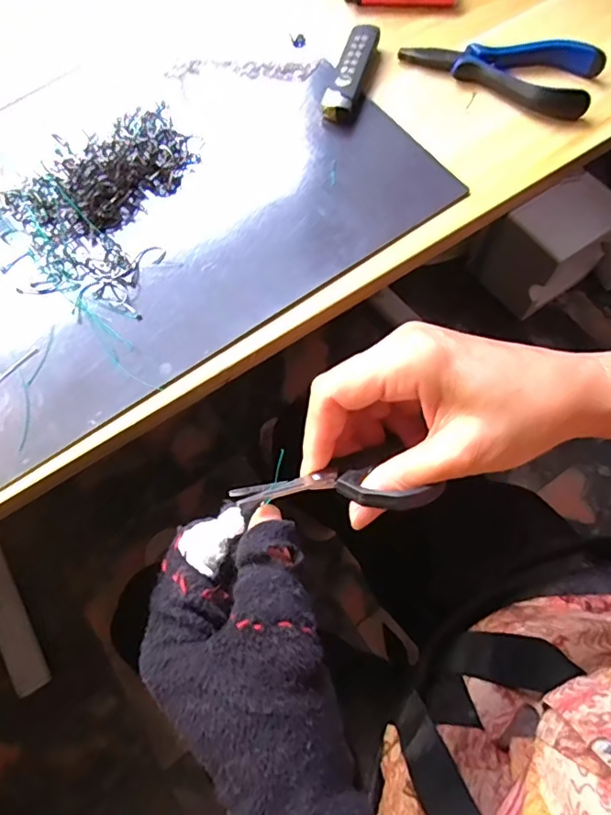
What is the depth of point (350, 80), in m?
0.334
